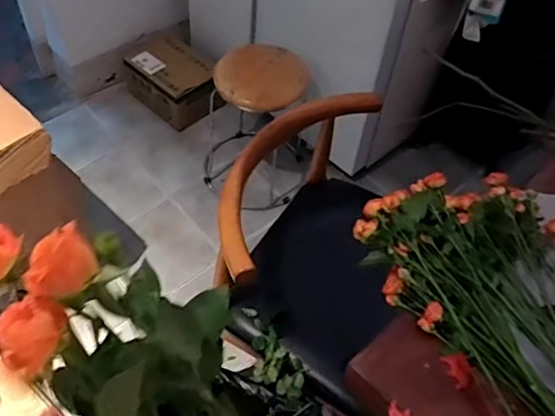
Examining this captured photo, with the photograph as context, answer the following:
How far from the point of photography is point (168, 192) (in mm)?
1880

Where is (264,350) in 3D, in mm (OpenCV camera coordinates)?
(-29, 271, 1102)

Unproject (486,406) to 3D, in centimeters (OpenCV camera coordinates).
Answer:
(25.3, 24.0, 73.9)

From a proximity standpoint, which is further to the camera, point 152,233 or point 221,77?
point 152,233

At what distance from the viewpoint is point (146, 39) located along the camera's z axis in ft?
6.89

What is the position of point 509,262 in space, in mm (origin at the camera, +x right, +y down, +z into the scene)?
(339, 76, 863)

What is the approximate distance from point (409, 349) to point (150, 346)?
61.4cm

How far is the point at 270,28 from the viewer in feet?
6.11

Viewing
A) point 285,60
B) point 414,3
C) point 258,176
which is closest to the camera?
point 414,3

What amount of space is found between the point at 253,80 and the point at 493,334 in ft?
3.29

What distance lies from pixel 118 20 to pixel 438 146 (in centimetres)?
127.4

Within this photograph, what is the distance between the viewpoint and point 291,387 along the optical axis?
104.1cm

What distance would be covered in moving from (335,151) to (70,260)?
1765 mm

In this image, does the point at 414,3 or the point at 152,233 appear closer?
the point at 414,3

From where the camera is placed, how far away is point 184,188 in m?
1.91

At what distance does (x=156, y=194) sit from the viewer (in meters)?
1.81

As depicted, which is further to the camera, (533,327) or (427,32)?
(427,32)

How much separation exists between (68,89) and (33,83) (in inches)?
5.34

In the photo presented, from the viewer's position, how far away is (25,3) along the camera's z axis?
1.91 m

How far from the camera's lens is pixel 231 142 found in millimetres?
1972

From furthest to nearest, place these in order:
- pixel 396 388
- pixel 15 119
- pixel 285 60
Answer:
pixel 285 60, pixel 15 119, pixel 396 388

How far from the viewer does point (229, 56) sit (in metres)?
1.63

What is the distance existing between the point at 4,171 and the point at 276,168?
1015 mm
